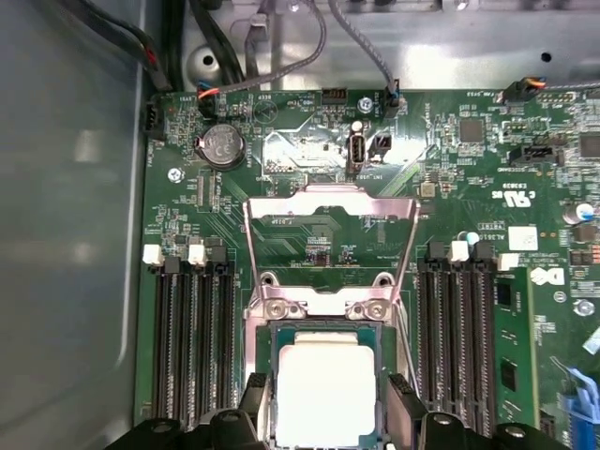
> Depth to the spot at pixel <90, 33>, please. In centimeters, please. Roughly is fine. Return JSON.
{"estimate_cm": 15}
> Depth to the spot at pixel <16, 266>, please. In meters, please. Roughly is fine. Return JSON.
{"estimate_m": 0.11}
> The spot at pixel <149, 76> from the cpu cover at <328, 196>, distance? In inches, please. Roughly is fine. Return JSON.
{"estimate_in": 5}
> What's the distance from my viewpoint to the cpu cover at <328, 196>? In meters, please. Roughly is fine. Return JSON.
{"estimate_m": 0.13}
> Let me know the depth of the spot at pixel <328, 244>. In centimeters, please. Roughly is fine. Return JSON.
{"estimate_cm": 18}
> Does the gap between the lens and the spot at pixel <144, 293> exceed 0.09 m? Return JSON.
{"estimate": true}
